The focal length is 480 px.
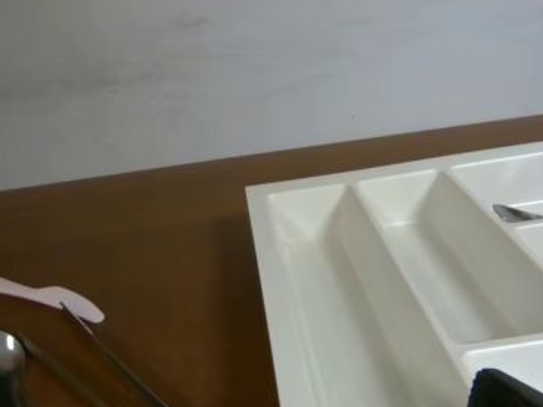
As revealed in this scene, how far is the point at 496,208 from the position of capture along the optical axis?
1.456 ft

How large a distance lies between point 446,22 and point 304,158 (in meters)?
0.225

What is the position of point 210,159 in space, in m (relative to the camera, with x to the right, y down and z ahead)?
(-0.081, -0.056, 0.629)

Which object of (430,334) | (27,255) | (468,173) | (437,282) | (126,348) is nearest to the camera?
(430,334)

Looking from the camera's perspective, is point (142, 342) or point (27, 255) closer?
point (142, 342)

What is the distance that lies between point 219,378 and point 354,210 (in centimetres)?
18.2

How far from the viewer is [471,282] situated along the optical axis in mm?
369

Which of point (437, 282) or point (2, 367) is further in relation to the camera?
point (437, 282)

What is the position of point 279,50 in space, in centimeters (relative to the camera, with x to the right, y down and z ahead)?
(0.9, -17.9, 57.5)

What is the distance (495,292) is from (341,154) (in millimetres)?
292

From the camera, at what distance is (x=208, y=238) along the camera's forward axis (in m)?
0.466

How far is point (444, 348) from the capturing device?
10.15 inches

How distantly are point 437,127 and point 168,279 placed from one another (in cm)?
40.8

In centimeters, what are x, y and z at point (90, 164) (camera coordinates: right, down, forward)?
(-23.6, -5.1, 61.4)

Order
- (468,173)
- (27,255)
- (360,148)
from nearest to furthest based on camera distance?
(468,173) < (27,255) < (360,148)

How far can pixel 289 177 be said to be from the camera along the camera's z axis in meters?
0.559

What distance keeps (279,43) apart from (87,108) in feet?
0.804

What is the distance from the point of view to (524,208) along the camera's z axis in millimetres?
446

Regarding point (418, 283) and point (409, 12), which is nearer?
point (418, 283)

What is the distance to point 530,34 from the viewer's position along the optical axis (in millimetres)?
591

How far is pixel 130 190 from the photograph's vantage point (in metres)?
0.576

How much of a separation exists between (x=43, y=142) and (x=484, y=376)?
61.3 centimetres

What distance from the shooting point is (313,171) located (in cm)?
56.4
